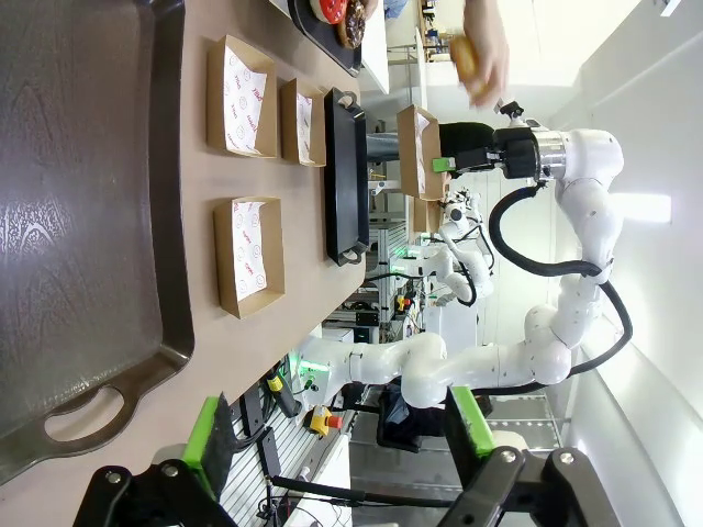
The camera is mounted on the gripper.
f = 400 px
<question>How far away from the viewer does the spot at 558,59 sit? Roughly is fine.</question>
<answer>325 cm</answer>
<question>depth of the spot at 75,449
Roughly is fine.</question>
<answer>22 cm</answer>
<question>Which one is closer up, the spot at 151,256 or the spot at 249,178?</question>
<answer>the spot at 151,256</answer>
